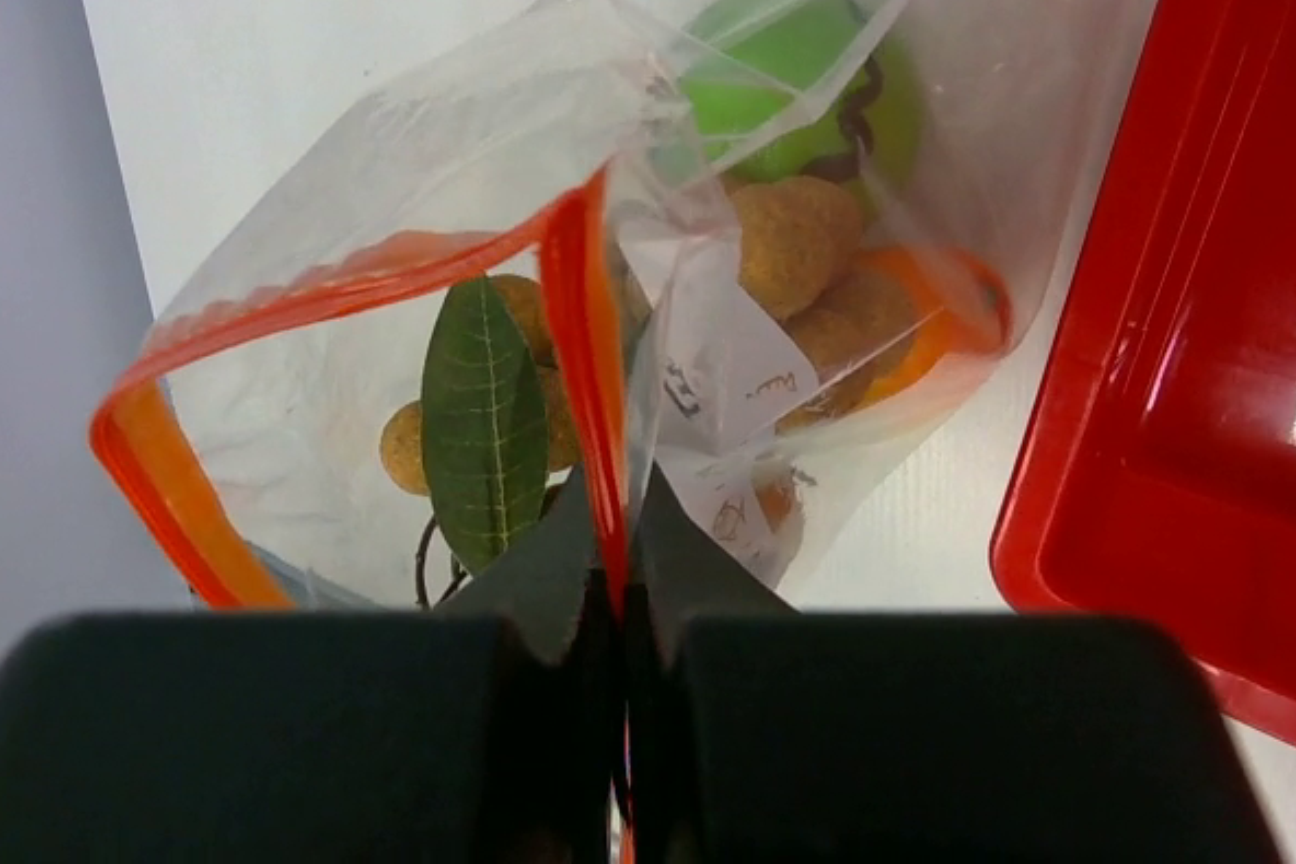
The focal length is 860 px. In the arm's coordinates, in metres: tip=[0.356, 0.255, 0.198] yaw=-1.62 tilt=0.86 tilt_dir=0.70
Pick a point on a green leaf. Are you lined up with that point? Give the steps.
Green leaf: at (480, 388)
Spot straight below the gripper: (923, 304)
Offset right in the picture ≈ -0.050 m
Offset up in the picture ≈ 0.000 m
Picture right, in the arm's axes = (cos(yaw), sin(yaw)) = (cos(-1.62), sin(-1.62)) = (-0.049, -0.999)
Picture up, in the arm's axes = (-sin(yaw), cos(yaw)) = (0.999, -0.049)
Move = offset right * picture right + offset up * picture up = -0.050 * (-0.049, -0.999) + 0.000 * (0.999, -0.049) = (0.002, 0.050) m
Target = tip + move = (0.356, 0.255) + (0.002, 0.050) = (0.358, 0.305) m
Distance to move = sqrt(0.002^2 + 0.050^2) = 0.050 m
Lined up (within 0.02 m)? 0.050 >= 0.02, so no
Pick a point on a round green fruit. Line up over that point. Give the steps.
Round green fruit: at (870, 130)
Spot straight below the gripper: (923, 304)
Offset right in the picture ≈ -0.028 m
Offset up in the picture ≈ 0.051 m
Picture right, in the arm's axes = (cos(yaw), sin(yaw)) = (cos(-1.62), sin(-1.62)) = (-0.049, -0.999)
Picture up, in the arm's axes = (-sin(yaw), cos(yaw)) = (0.999, -0.049)
Move = offset right * picture right + offset up * picture up = -0.028 * (-0.049, -0.999) + 0.051 * (0.999, -0.049) = (0.052, 0.025) m
Target = tip + move = (0.356, 0.255) + (0.052, 0.025) = (0.408, 0.280) m
Distance to move = sqrt(0.052^2 + 0.025^2) = 0.058 m
Lined up to begin with (within 0.02 m)? 0.058 >= 0.02, so no
